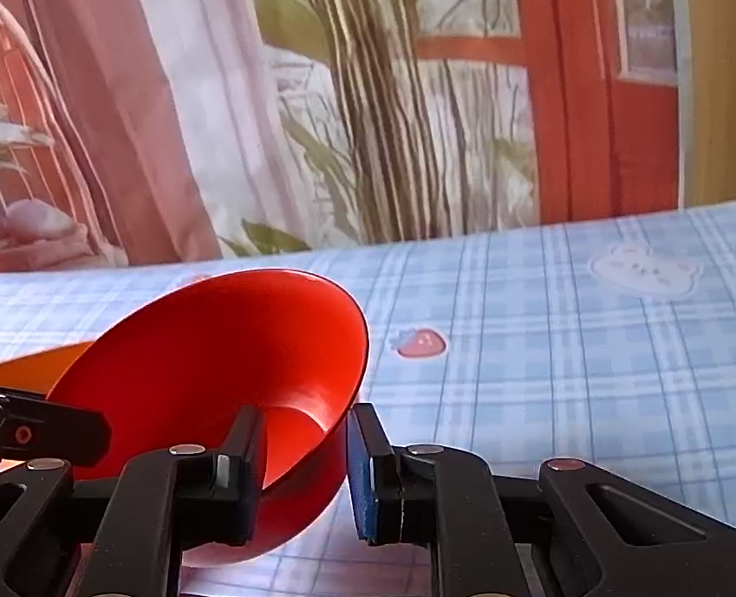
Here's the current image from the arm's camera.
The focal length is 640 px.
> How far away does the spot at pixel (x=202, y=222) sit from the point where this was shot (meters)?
It's 0.565 m away.
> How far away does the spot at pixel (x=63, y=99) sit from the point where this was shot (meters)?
The depth is 0.513 m.
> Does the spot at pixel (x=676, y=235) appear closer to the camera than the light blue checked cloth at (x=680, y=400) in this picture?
No
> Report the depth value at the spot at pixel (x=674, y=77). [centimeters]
That's 38.3 cm.
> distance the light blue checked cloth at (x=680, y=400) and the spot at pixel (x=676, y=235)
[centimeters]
Close to 15.2 cm.
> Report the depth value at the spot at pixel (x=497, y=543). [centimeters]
The camera is 7.2 cm from the spot at pixel (x=497, y=543).
